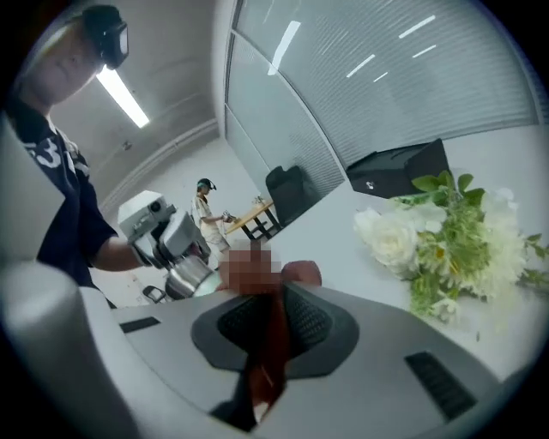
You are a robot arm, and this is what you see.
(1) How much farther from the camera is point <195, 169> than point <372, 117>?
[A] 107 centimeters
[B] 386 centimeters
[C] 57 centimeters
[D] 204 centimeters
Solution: [D]
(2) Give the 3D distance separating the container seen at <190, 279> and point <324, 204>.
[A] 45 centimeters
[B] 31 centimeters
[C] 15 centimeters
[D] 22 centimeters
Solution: [A]
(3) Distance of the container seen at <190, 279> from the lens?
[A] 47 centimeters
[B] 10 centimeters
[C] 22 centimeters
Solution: [B]
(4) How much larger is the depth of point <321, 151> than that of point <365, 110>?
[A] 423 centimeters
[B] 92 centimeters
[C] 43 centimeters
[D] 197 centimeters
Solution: [C]
